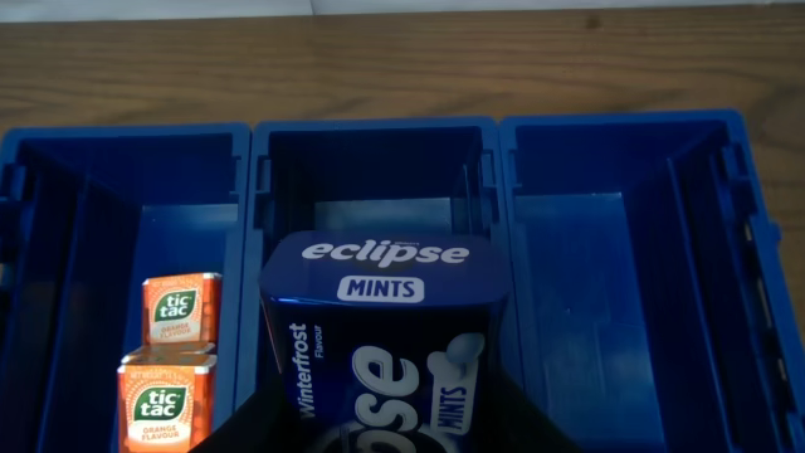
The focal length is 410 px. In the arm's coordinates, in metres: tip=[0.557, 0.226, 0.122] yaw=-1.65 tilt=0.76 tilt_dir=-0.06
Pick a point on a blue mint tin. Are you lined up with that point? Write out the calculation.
Blue mint tin: pixel (384, 340)
Where the gripper would land, going straight down: (401, 356)
Gap right in the image ≈ -0.001 m
Gap up in the image ≈ 0.004 m
Image right, in the arm's axes = (cos(yaw), sin(yaw)) = (cos(-1.65), sin(-1.65)) = (-0.079, -0.997)
Image up, in the arm's axes = (-sin(yaw), cos(yaw)) = (0.997, -0.079)
Move = gap right × image right + gap up × image up = -0.001 × (-0.079, -0.997) + 0.004 × (0.997, -0.079) = (0.004, 0.001) m
New position = tip + move = (0.557, 0.226) + (0.004, 0.001) = (0.561, 0.227) m
Distance to move = √(0.004² + 0.001²) = 0.004 m
Lined up (within 0.02 m)? 0.004 < 0.02, so yes
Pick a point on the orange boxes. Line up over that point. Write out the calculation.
Orange boxes: pixel (177, 335)
Where the gripper would land, going straight down: (401, 356)
Gap right in the image ≈ -0.112 m
Gap up in the image ≈ 0.003 m
Image right, in the arm's axes = (cos(yaw), sin(yaw)) = (cos(-1.65), sin(-1.65)) = (-0.079, -0.997)
Image up, in the arm's axes = (-sin(yaw), cos(yaw)) = (0.997, -0.079)
Move = gap right × image right + gap up × image up = -0.112 × (-0.079, -0.997) + 0.003 × (0.997, -0.079) = (0.012, 0.111) m
New position = tip + move = (0.557, 0.226) + (0.012, 0.111) = (0.569, 0.337) m
Distance to move = √(0.012² + 0.111²) = 0.112 m
Lined up before the move (within 0.02 m)? 0.112 ≥ 0.02, so no
